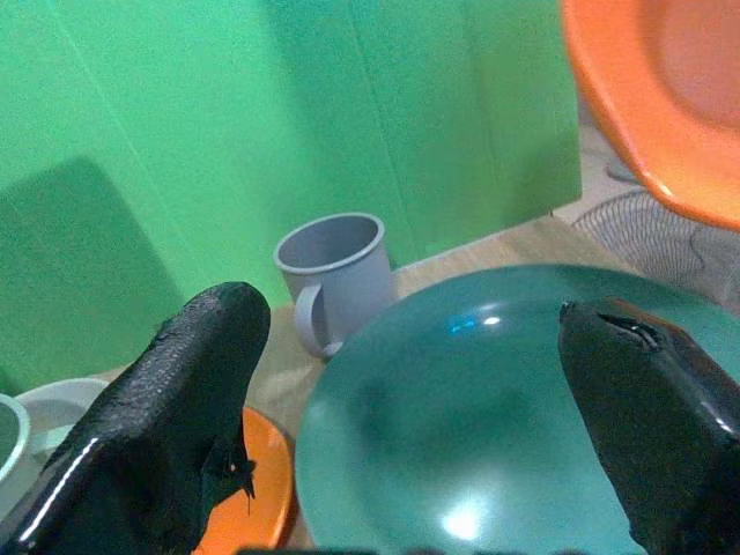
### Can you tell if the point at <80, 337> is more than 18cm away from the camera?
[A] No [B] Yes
B

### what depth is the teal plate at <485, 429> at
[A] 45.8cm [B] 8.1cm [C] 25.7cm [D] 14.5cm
C

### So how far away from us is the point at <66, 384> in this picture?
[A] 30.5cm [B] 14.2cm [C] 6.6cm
A

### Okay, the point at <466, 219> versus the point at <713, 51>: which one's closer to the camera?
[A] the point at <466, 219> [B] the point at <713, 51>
B

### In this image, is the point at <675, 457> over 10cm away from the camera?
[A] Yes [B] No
B

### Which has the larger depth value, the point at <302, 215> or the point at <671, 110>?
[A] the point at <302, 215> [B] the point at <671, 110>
A

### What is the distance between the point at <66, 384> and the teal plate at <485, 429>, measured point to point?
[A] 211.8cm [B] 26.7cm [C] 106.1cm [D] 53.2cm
B

